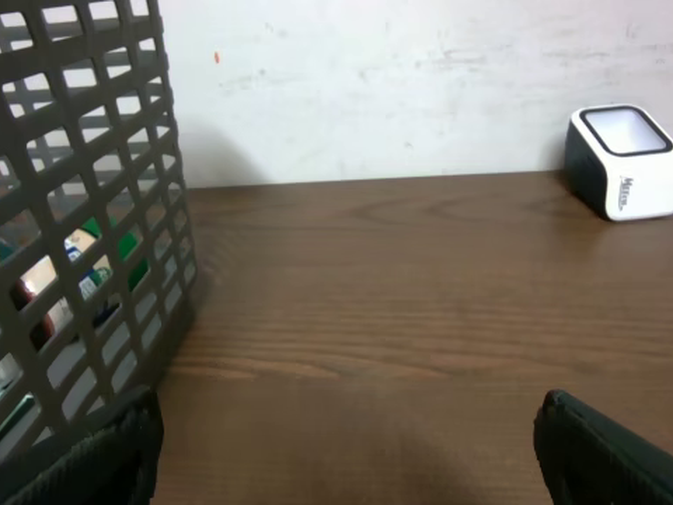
The camera's distance to pixel column 476, row 438 comes out to 27.2 cm.
The camera is separated from pixel column 290, row 256 by 47.1 cm.
The Euclidean distance from pixel column 476, row 438 to pixel column 532, row 486 measures 3.9 cm.
Pixel column 248, row 42 is at a depth of 53.9 cm.
Of pixel column 112, row 428 and pixel column 161, row 469, the camera is farther from pixel column 161, row 469.
